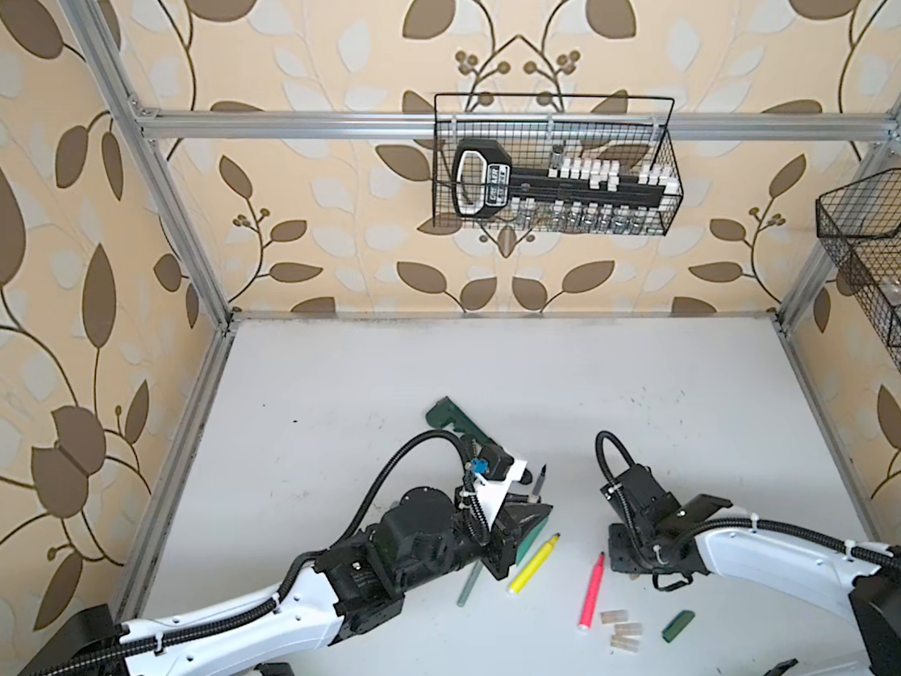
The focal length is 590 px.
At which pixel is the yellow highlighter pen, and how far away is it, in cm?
(537, 563), 89.2 cm
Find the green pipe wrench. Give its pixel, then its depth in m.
(444, 414), 1.053 m
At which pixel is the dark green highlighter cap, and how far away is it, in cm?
(677, 625), 83.4 cm
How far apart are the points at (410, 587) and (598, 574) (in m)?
0.370
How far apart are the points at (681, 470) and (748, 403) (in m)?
0.206
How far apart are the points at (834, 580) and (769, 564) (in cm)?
7.0
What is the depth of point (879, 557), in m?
0.483
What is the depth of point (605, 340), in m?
1.213
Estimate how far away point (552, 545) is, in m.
0.909
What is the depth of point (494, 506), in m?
0.646
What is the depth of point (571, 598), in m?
0.862
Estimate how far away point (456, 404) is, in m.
1.074
